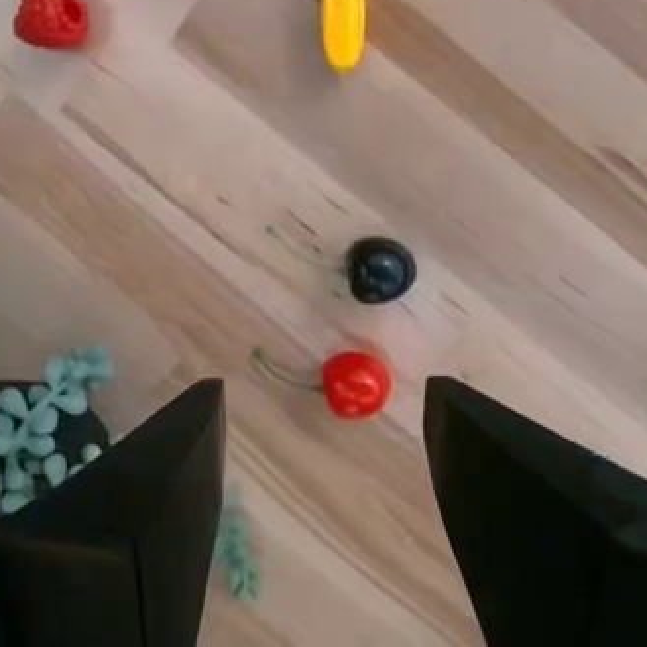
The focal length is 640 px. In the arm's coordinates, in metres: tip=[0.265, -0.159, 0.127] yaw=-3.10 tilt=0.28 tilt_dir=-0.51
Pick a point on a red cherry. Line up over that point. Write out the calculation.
Red cherry: at (352, 372)
Where the gripper would land: (382, 279)
Offset right in the image: about -0.010 m
Offset up in the image: about -0.038 m
Image right, in the arm's axes = (cos(yaw), sin(yaw)) = (cos(-3.10), sin(-3.10)) = (-0.999, -0.042)
Image up, in the arm's axes = (-sin(yaw), cos(yaw)) = (0.042, -0.999)
Move = offset right * image right + offset up * image up = -0.010 * (-0.999, -0.042) + (-0.038) * (0.042, -0.999) = (0.008, 0.038) m
Target = tip + move = (0.265, -0.159) + (0.008, 0.038) = (0.273, -0.121) m
Distance to move = sqrt(0.008^2 + 0.038^2) = 0.039 m
Lined up before the move (within 0.02 m)? 0.039 >= 0.02, so no
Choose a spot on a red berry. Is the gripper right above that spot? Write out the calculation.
Red berry: at (52, 18)
Where the gripper would land: (382, 279)
Offset right in the image: about -0.115 m
Offset up in the image: about 0.087 m
Image right, in the arm's axes = (cos(yaw), sin(yaw)) = (cos(-3.10), sin(-3.10)) = (-0.999, -0.042)
Image up, in the arm's axes = (-sin(yaw), cos(yaw)) = (0.042, -0.999)
Move = offset right * image right + offset up * image up = -0.115 * (-0.999, -0.042) + 0.087 * (0.042, -0.999) = (0.119, -0.082) m
Target = tip + move = (0.265, -0.159) + (0.119, -0.082) = (0.384, -0.241) m
Distance to move = sqrt(0.119^2 + (-0.082)^2) = 0.145 m
Lined up (within 0.02 m)? 0.145 >= 0.02, so no
